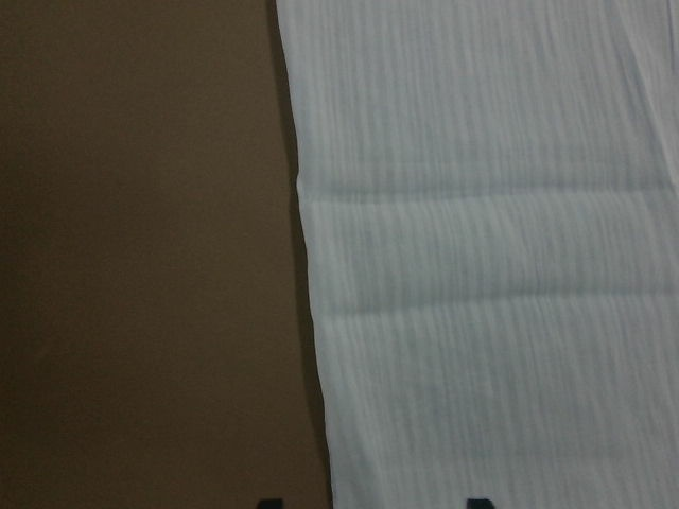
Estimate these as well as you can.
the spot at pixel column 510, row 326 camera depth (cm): 18.5
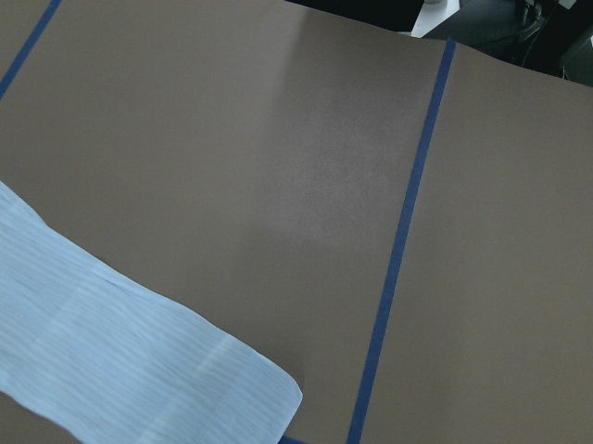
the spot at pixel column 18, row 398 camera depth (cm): 32.7
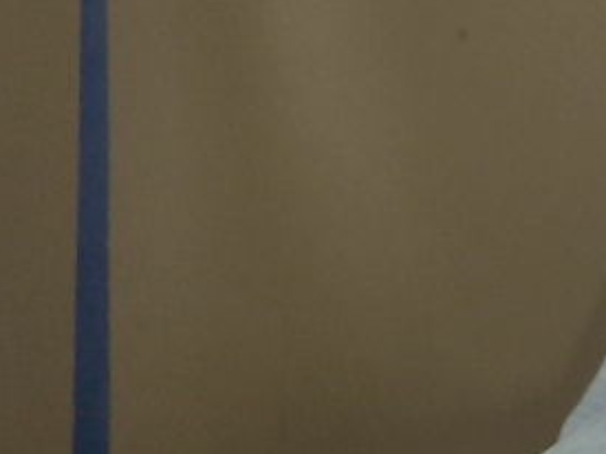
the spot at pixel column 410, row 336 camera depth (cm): 27.5
